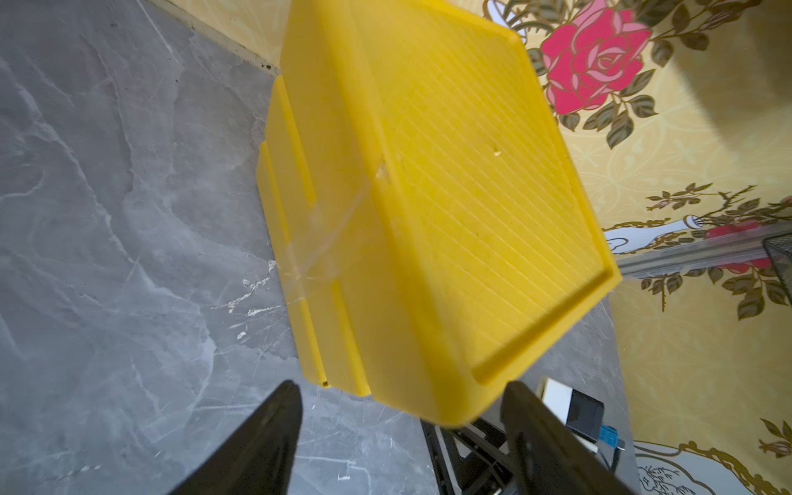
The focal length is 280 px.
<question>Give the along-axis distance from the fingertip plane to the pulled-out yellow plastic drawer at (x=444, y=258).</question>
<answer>4.8 centimeters</answer>
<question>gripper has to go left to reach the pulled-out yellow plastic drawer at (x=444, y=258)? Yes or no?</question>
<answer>No</answer>
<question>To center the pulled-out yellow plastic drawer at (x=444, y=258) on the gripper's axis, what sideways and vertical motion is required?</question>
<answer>Right 2.1 centimeters, then up 2.4 centimeters</answer>
